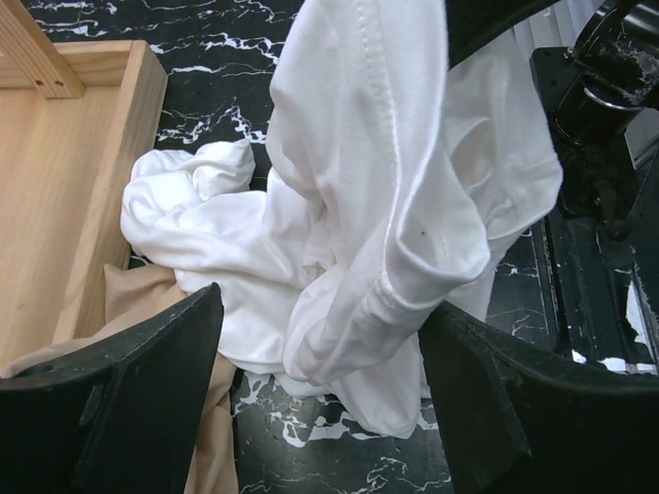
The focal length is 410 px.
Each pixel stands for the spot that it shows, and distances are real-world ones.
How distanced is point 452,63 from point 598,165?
345 mm

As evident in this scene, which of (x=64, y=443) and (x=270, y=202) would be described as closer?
(x=64, y=443)

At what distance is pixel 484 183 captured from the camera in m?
0.136

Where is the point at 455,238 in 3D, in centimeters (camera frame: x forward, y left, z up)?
(10.1, -3.4, 0.3)

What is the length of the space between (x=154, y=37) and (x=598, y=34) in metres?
0.467

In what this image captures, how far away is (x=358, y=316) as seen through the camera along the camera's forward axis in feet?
0.381

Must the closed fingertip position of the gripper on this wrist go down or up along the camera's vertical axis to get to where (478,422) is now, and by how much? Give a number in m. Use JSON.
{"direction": "down", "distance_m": 0.020}

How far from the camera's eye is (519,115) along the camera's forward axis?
5.13 inches

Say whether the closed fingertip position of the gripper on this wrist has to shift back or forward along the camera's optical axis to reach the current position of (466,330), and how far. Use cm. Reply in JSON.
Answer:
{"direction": "back", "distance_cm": 4.7}

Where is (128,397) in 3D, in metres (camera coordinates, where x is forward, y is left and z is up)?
(0.080, 0.039, -0.030)

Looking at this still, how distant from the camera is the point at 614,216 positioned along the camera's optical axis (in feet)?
1.152

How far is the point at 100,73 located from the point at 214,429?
397mm

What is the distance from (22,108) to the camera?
0.461 metres

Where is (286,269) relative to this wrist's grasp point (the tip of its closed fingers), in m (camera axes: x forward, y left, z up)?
(0.137, 0.023, 0.005)

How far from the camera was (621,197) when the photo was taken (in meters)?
0.357

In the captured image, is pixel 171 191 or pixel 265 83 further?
pixel 265 83

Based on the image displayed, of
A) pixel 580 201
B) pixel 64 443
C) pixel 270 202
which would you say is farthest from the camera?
pixel 580 201

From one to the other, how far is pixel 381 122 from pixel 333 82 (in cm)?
2.0

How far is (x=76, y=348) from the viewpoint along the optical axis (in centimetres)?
23.7

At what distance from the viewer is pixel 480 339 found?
96 millimetres

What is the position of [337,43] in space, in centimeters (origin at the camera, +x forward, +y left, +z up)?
(10.4, -0.4, 5.3)

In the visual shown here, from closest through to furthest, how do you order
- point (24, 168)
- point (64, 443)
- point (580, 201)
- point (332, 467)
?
point (64, 443) < point (332, 467) < point (580, 201) < point (24, 168)

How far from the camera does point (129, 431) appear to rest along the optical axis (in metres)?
0.081

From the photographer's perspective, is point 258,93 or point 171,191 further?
point 258,93

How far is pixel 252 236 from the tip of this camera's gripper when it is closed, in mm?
164

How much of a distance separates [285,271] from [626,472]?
0.244 m

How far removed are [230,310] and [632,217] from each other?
340 millimetres
